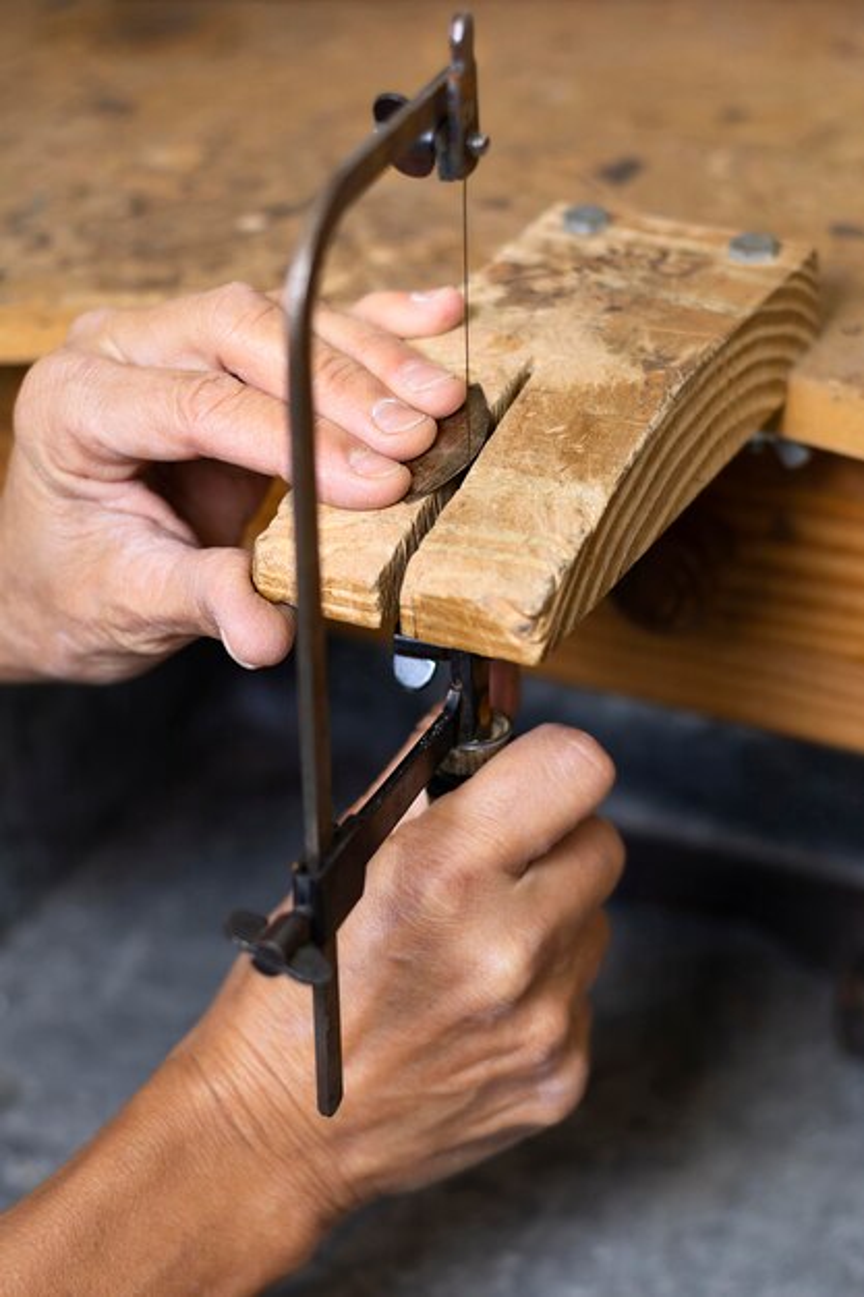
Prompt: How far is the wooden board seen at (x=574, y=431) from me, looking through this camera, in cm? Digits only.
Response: 52.9

